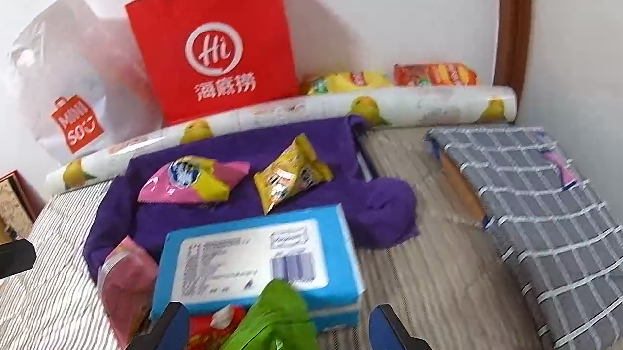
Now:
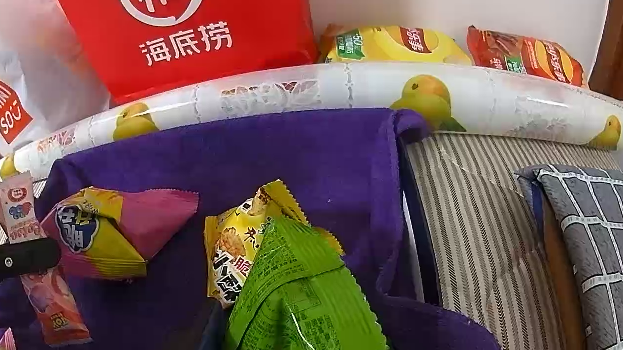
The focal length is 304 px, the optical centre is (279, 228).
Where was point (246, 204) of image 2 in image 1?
[286, 150]
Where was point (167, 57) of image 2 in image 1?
[213, 95]
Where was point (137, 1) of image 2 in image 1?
[198, 58]
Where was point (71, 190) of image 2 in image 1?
[145, 176]
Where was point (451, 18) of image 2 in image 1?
[382, 61]
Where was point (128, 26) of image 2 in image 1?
[189, 73]
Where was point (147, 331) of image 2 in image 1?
hidden
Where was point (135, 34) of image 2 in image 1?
[193, 79]
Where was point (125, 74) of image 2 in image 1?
[180, 104]
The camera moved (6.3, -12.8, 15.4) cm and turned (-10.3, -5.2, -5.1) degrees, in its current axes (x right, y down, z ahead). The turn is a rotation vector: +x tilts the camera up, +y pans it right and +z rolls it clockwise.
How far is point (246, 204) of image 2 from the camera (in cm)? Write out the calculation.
Same point in image 1: (286, 150)
Lens distortion: small
With the camera's turn undone = (286, 150) rotated by (10.3, 5.2, 5.1) degrees = (325, 90)
Shift in y = 90 - 204 = -114 px
Pixels from centre = 90 - 228 = -138 px
Depth = (focal length * move down - pixels from centre * move ahead) / shift = (304 * (-12.8) - (-138) * 15.4) / (-114) = (-3891.2 - (-2125.2)) / (-114) = -1766 / (-114) = 15.5 cm
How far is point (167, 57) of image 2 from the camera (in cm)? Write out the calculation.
Same point in image 1: (213, 95)
Lens distortion: too large to triangulate
Estimated depth: about 24.2 cm
